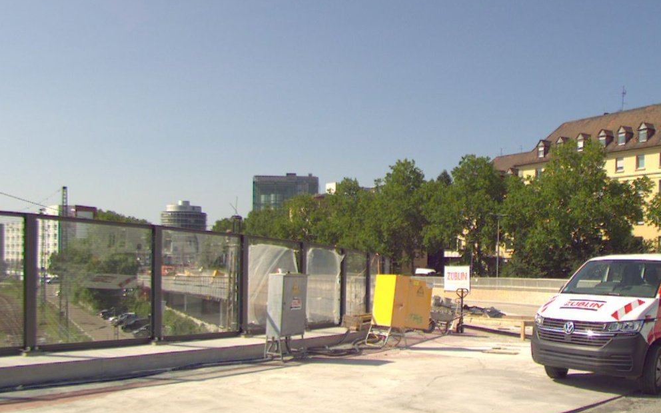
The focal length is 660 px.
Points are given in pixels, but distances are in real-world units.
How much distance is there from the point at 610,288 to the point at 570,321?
34.9 inches

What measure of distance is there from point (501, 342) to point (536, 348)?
20.5 ft

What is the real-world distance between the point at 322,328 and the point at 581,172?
6466 centimetres

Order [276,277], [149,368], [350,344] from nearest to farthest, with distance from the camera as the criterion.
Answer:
[149,368], [276,277], [350,344]

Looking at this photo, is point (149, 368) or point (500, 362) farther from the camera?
point (500, 362)

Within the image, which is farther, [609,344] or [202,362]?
[202,362]

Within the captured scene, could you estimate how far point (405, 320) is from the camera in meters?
13.5

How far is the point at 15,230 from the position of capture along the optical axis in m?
9.02

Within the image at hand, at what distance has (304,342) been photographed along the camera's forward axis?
11.8 m

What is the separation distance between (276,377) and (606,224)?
235ft

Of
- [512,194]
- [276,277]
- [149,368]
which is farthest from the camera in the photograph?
[512,194]

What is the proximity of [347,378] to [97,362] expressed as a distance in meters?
3.40

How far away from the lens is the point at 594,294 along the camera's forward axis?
9.43 meters

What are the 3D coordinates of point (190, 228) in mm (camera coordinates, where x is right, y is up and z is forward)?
(-2331, -373, 11395)

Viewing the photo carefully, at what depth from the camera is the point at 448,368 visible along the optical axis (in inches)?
423

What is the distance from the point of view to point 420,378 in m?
9.56

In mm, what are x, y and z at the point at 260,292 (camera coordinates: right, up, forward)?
(-1333, -1609, 12817)

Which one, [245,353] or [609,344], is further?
[245,353]

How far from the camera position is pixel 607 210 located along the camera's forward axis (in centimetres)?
6615

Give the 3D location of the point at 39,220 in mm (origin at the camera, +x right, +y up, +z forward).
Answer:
(-3906, -204, 9339)

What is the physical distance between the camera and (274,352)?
11.0 metres

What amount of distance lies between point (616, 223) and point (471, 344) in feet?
197

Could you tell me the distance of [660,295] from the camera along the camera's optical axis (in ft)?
29.0
